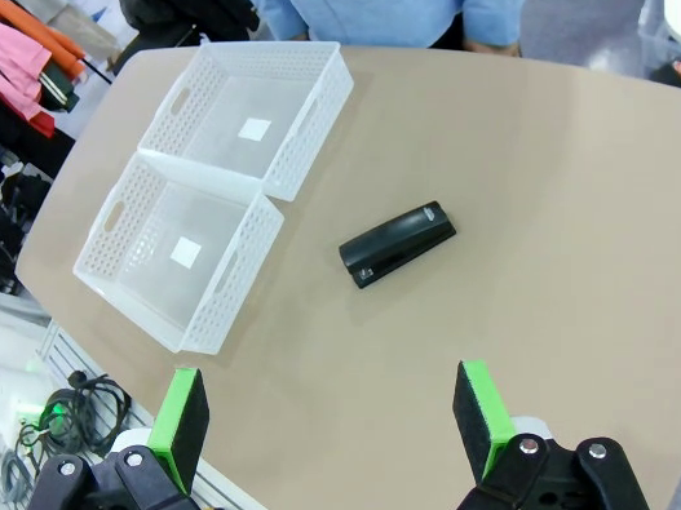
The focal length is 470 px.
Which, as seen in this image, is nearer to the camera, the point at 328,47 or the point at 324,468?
the point at 324,468

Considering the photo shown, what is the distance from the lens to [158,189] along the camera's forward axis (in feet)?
2.33

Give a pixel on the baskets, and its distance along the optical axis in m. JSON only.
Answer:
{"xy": [234, 274], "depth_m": 0.528}

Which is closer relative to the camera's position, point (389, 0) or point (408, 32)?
point (389, 0)

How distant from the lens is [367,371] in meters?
0.47

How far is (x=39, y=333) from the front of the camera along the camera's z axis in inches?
77.28

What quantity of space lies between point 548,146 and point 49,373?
1.07 metres

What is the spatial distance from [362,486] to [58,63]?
1.98 m

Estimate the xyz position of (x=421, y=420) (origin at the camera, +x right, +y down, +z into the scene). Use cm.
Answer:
(7.8, 15.7, 42.3)

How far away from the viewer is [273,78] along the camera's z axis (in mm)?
692

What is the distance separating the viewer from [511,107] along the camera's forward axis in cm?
49.8

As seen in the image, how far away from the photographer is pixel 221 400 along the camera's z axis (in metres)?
0.53

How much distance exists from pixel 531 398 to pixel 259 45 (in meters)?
0.58

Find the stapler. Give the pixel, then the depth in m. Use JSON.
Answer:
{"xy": [397, 245], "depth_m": 0.460}

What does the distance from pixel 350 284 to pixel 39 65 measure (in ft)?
5.83

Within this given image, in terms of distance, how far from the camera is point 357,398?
0.46 meters

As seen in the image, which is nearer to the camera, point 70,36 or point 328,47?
point 328,47

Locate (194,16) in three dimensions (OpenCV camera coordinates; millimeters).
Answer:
(-701, -1156, 1991)

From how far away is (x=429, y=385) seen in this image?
43.3 cm
